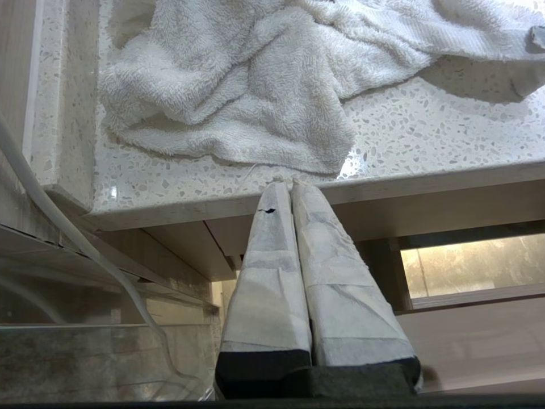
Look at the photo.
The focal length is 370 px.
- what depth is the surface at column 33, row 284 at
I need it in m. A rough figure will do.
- Close to 0.20 m.
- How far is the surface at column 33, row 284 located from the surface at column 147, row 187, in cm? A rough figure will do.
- ~9 cm
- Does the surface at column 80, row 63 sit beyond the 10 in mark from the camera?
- No
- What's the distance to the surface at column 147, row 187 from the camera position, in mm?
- Somewhere near 207 mm.
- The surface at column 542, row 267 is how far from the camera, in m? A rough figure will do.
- About 0.80 m.
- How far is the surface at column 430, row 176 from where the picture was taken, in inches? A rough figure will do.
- It's about 9 in away.
